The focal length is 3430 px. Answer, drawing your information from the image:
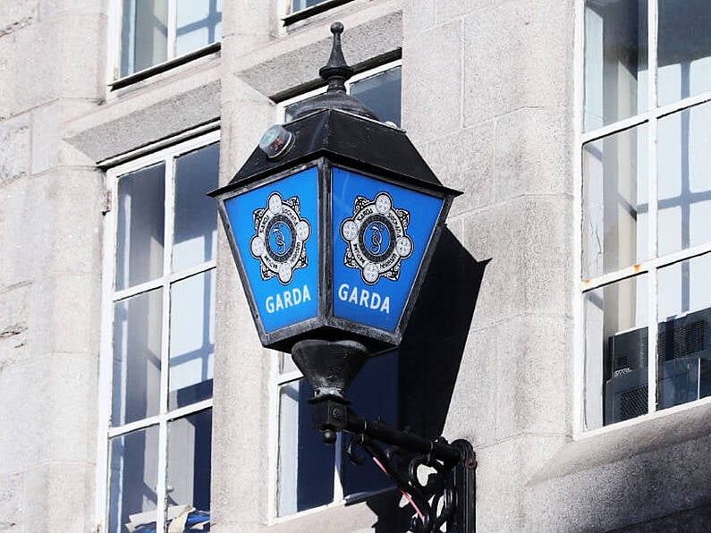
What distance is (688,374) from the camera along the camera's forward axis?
1083 cm

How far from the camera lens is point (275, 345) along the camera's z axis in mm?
10478

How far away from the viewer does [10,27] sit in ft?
47.5

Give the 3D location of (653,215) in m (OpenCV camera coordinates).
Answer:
(0.97, -0.17, 11.23)

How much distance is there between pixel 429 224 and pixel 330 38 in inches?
89.4

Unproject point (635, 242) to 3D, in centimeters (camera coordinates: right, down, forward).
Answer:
(92, -8, 1134)

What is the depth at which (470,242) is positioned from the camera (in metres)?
11.6

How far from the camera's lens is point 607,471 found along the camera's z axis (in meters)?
10.6

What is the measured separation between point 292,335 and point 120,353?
3.39 metres

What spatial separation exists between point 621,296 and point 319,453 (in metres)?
1.62

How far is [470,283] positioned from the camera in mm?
11510

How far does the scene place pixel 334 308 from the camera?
10249mm

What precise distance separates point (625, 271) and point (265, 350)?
1.94 meters

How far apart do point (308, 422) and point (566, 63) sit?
1.79 m

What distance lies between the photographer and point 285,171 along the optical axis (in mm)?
10499

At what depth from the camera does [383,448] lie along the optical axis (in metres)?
11.5

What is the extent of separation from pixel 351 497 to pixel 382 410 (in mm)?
327

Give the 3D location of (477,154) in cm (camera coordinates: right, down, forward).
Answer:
(42, -38, 1174)
